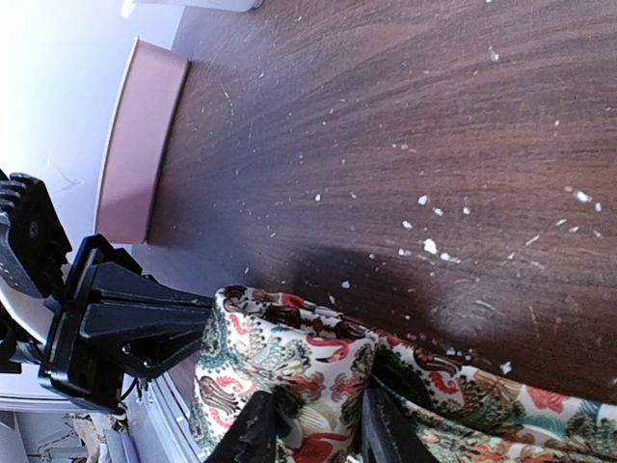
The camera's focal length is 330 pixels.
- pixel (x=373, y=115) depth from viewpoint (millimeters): 125
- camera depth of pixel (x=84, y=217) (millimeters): 566
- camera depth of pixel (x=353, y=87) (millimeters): 135
